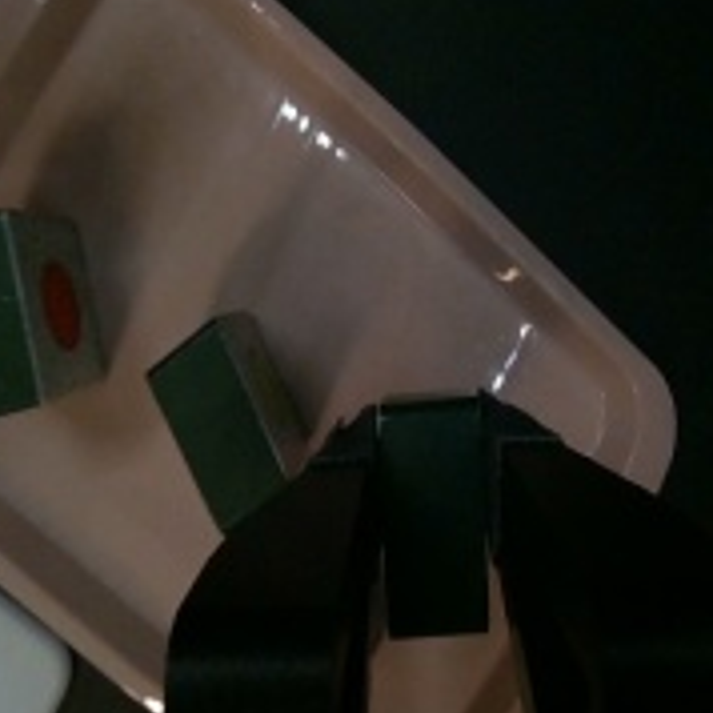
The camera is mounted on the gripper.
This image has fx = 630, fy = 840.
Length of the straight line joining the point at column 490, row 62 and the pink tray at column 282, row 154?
about 6.6 centimetres
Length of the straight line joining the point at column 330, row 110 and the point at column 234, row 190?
about 3.3 centimetres
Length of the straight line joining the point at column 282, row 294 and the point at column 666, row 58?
about 12.9 centimetres
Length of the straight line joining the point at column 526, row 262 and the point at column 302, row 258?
about 6.6 centimetres
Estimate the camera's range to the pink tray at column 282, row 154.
about 18.6 centimetres
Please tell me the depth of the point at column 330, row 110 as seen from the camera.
about 18.2 centimetres
